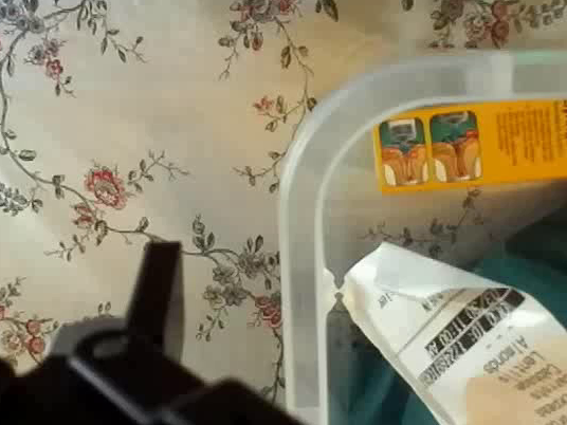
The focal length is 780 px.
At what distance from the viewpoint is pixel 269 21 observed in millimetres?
416

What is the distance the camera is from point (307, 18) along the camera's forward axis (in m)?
0.414

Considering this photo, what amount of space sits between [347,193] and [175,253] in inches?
11.51

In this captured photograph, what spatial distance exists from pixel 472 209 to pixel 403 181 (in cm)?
5.9

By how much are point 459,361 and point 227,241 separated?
0.190 metres

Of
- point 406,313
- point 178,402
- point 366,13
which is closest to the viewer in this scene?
point 178,402

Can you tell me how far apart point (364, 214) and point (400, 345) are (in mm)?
141

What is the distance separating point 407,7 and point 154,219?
0.184 metres

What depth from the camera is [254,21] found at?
0.416m

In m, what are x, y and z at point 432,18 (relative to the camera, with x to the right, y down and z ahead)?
(0.079, -0.103, 0.411)

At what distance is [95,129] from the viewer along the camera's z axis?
0.434m

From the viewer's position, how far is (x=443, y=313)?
0.293 m

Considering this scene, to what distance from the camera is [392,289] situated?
312 millimetres

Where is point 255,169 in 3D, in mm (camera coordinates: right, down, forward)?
(-16, -24, 437)

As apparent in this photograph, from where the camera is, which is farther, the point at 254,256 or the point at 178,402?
the point at 254,256

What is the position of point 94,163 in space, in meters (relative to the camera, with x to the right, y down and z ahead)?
(-0.108, -0.028, 0.439)

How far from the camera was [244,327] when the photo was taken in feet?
1.529

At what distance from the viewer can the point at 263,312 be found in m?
0.462

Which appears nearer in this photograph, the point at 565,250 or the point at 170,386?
the point at 170,386

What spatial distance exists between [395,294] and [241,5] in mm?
190

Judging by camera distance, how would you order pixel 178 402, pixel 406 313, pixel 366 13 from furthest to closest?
1. pixel 366 13
2. pixel 406 313
3. pixel 178 402

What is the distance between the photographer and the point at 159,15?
0.417 meters

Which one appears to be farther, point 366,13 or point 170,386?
point 366,13
